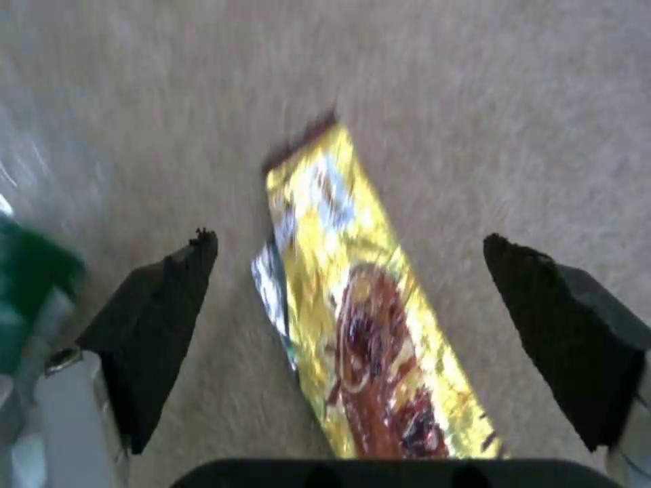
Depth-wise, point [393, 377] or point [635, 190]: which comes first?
point [393, 377]

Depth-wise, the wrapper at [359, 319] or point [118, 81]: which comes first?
wrapper at [359, 319]

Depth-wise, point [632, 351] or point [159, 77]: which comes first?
point [632, 351]

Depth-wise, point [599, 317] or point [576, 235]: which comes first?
point [599, 317]

